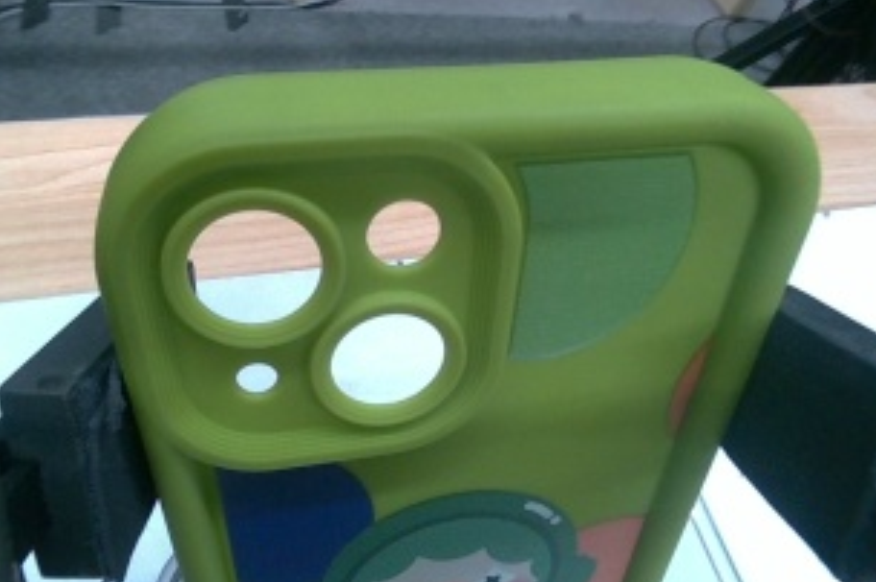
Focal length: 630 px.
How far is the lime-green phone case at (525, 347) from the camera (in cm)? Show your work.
Real span ≈ 7.8 cm
Edge pixels: (116, 347), (759, 347)
Apparent span = 759 − 116 = 643 px
Depth = focal length × real span / apparent span = 630 × 7.8 / 643 = 7.6 cm
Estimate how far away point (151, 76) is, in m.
1.282
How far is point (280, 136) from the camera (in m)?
0.058
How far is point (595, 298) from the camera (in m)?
0.073
